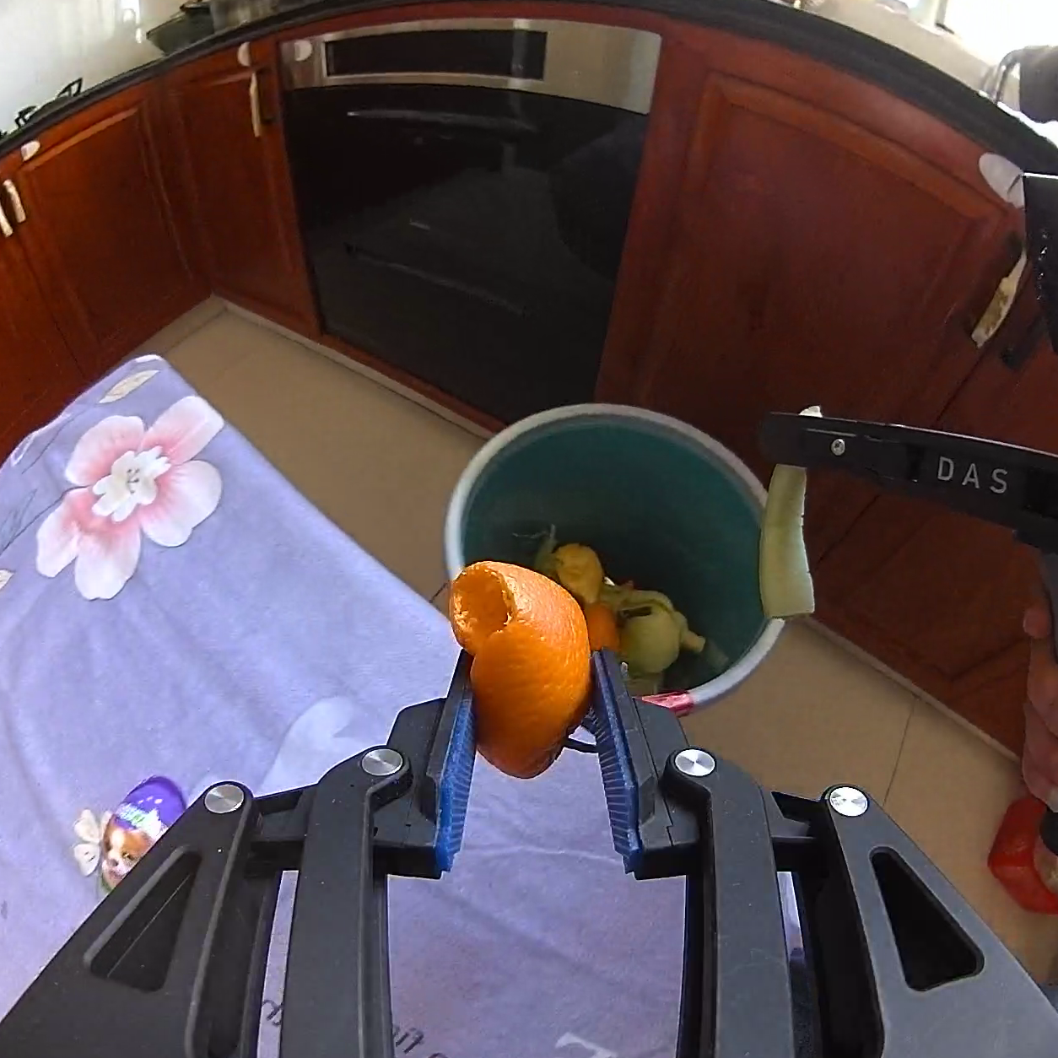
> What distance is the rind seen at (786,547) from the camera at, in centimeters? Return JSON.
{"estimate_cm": 18.1}
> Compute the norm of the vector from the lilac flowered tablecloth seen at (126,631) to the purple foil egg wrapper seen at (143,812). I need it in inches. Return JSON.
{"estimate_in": 4.0}
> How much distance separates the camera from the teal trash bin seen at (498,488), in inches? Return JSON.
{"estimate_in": 14.9}
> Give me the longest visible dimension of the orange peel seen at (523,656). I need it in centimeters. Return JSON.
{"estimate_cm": 4.5}
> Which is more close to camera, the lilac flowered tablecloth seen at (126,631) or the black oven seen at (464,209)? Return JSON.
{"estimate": "lilac flowered tablecloth"}
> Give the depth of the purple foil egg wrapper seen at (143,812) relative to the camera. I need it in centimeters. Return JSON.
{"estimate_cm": 14.9}
